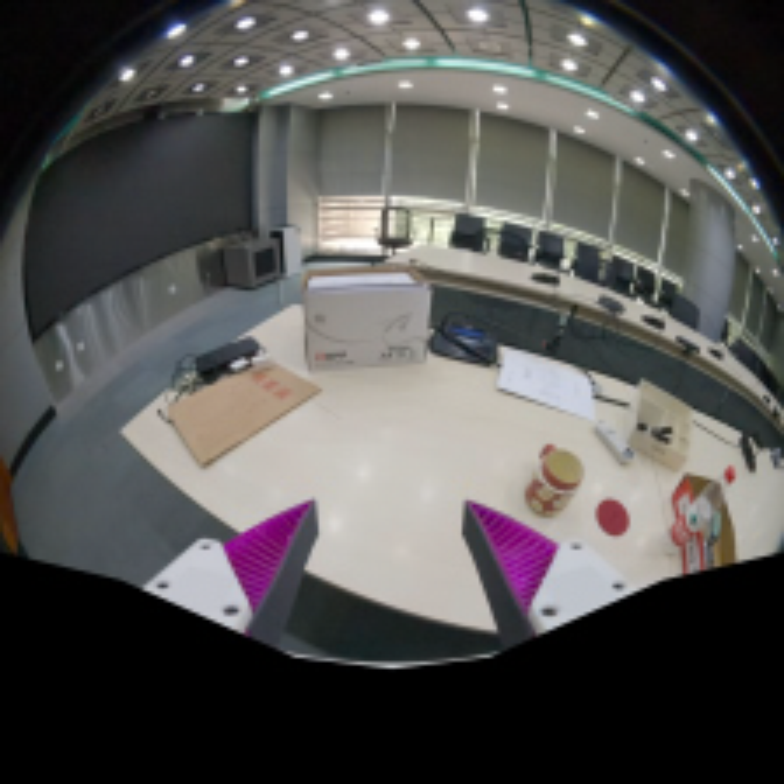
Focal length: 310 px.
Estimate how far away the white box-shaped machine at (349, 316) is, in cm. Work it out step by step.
True span ≈ 30.6 cm
Edge pixels: (306, 316), (428, 316)
Span in pixels = 428 - 306 = 122 px
Distance from the camera = focal length * true span / span in pixels = 310 * 30.6 / 122 = 77.8 cm
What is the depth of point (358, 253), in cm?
501.2
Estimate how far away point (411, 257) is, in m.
2.079
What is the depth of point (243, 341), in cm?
83.8
